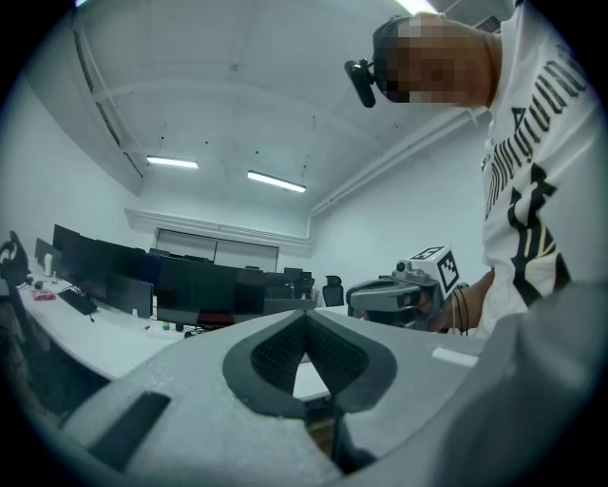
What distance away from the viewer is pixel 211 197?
3408 mm

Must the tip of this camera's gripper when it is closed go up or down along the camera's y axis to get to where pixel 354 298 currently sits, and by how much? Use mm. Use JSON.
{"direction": "down", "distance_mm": 21}

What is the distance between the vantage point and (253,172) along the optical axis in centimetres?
244.9

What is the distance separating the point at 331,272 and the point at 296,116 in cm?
326.4

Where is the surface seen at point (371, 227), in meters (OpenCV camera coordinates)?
(1.259, -0.241, 2.518)

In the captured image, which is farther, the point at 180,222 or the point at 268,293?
the point at 180,222

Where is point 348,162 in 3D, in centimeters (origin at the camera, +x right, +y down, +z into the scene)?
(92.5, -165.7, 273.5)

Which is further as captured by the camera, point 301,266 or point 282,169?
point 301,266

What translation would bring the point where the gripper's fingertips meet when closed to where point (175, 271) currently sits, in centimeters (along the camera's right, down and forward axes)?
(-70.1, 11.3, 50.0)

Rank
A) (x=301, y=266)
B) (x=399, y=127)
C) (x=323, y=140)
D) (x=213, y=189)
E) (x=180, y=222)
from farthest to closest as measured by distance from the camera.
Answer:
1. (x=301, y=266)
2. (x=213, y=189)
3. (x=180, y=222)
4. (x=323, y=140)
5. (x=399, y=127)

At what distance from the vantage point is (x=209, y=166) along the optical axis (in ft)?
9.564

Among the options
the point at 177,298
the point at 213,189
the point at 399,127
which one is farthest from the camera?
the point at 213,189

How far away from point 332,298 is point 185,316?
1845 millimetres

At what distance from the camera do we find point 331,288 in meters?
2.077

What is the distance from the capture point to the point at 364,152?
7.938ft

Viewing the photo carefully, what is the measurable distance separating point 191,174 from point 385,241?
484.9 cm

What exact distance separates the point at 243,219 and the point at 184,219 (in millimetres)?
1495

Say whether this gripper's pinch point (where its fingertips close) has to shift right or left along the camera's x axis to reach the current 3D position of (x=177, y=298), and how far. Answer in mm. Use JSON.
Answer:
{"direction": "left", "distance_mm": 698}

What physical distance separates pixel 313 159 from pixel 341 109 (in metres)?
1.206

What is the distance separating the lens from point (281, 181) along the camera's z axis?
8.749 feet

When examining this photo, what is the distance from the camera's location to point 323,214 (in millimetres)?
4199

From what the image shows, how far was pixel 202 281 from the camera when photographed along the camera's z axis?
67.1 cm

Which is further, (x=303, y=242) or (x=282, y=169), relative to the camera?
(x=303, y=242)

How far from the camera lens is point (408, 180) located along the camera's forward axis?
1.897 metres

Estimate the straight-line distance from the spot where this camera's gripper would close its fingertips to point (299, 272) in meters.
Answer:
3.839

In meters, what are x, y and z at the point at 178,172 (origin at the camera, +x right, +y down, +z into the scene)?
(-3.427, -1.853, 2.932)

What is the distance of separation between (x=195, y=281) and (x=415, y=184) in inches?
108.67
